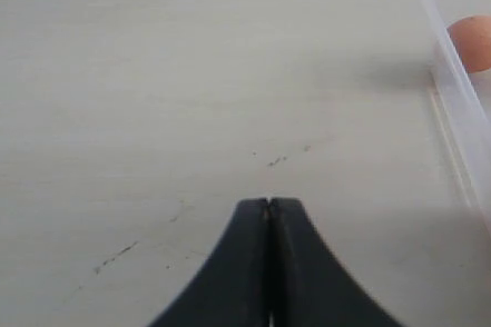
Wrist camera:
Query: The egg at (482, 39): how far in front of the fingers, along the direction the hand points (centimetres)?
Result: 29 cm
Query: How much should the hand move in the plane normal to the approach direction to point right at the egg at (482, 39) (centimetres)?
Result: 16 cm to the right and 3 cm down
